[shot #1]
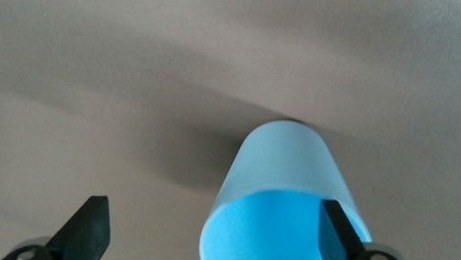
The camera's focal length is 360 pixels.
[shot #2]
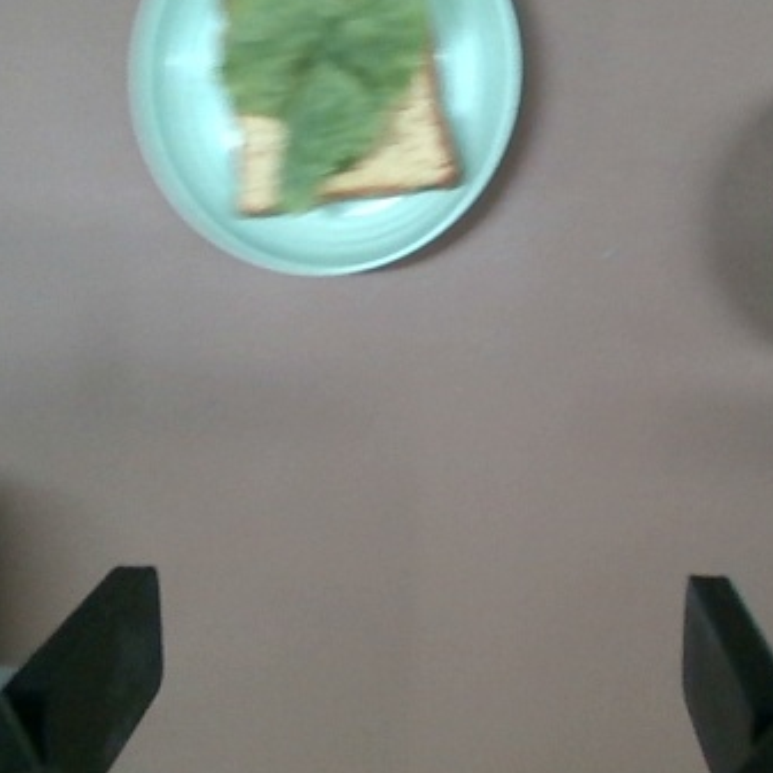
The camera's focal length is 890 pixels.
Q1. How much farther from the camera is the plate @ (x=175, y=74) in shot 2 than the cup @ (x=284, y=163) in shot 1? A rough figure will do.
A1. 298 millimetres.

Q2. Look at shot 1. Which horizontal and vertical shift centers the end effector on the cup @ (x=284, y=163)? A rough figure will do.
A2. 33 millimetres to the right, 25 millimetres up.

